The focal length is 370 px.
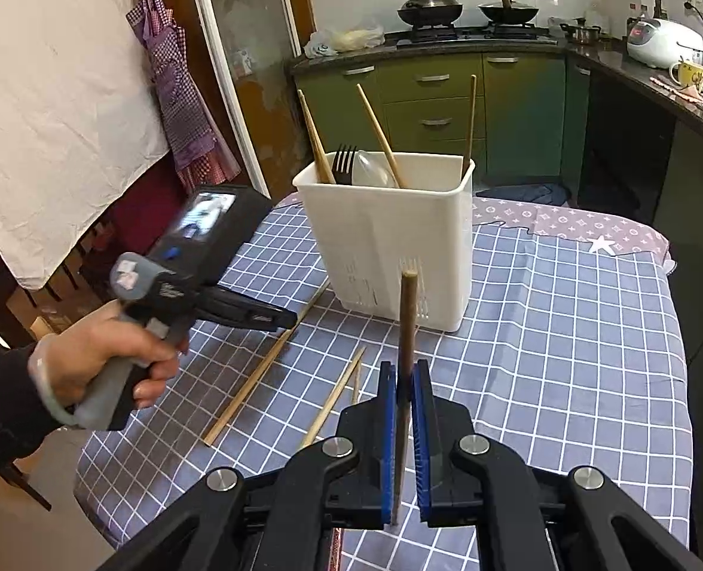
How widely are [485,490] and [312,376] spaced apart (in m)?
0.292

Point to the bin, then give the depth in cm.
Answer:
(401, 239), 28.4 cm

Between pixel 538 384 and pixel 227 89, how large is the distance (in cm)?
122.8

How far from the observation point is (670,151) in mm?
635

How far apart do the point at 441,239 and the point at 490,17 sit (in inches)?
71.31

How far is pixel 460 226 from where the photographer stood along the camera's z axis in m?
0.259

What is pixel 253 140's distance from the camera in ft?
4.241

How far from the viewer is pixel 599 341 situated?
11.40 inches

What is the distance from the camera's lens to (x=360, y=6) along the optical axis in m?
1.637

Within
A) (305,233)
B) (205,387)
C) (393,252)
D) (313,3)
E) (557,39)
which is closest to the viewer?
(393,252)

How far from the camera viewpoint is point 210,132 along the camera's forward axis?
1.184 m

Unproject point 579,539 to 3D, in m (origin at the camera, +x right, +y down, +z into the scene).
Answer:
(0.041, 0.049, 0.047)

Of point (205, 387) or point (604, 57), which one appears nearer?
point (205, 387)

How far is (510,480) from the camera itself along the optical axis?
0.062m

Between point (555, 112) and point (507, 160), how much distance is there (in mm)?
361

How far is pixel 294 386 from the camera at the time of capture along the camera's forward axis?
340mm

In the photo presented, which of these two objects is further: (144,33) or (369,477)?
(144,33)

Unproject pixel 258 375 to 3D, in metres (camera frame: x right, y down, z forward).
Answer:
(-0.095, 0.090, 0.358)
